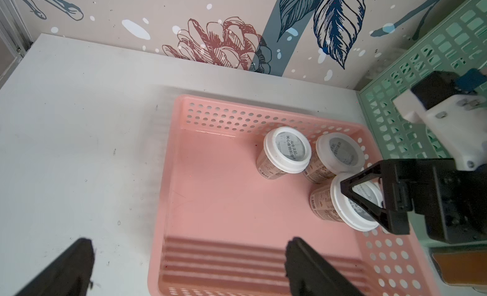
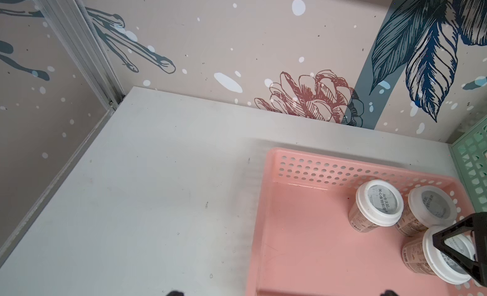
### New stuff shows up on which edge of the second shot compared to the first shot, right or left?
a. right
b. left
b

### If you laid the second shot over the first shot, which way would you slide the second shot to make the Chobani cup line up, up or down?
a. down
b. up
b

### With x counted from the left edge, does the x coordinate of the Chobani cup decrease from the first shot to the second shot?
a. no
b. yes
a

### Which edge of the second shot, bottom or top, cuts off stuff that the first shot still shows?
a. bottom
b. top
a

